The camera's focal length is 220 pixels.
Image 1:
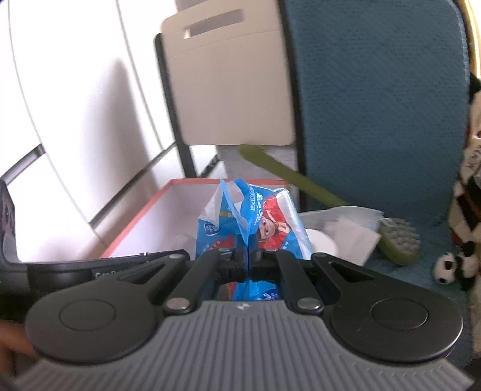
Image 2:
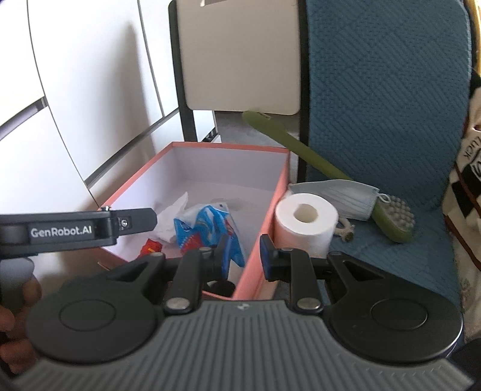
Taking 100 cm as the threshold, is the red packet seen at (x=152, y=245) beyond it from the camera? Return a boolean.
False
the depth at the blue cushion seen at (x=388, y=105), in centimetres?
The camera is 34.9 cm from the blue cushion seen at (x=388, y=105).
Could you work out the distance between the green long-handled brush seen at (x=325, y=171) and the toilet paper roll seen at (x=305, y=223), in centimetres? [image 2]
Somewhere around 13.9 cm.
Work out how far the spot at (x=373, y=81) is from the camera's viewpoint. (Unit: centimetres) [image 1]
Looks like 31.6 cm.
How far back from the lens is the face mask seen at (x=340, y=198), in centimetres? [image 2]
41.3 cm from the camera.
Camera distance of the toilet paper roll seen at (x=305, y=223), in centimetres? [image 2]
Depth: 33.8 cm.
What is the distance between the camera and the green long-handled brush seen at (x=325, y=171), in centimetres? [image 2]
It's about 42.5 cm away.
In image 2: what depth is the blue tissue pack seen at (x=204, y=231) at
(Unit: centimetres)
Somewhere near 37.2 cm.
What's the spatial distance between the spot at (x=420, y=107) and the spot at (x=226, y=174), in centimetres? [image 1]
It comes to 97.2 cm.
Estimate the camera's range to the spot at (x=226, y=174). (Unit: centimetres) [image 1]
Looks like 117.0 cm.
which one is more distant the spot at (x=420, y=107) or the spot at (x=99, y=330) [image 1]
The spot at (x=420, y=107) is deeper.
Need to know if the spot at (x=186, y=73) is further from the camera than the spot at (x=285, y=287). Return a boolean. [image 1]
True
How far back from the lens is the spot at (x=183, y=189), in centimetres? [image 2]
57.6 cm, roughly.
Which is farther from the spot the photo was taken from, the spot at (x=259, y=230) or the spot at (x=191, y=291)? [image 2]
That would be the spot at (x=259, y=230).
